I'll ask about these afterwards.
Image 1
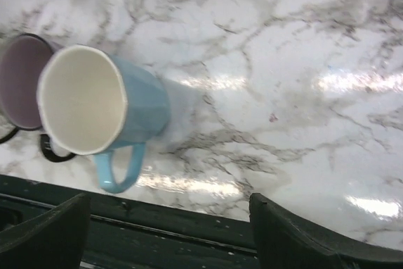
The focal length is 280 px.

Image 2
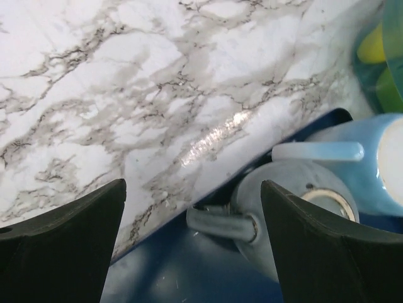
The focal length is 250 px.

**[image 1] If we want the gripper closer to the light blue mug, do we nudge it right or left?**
left

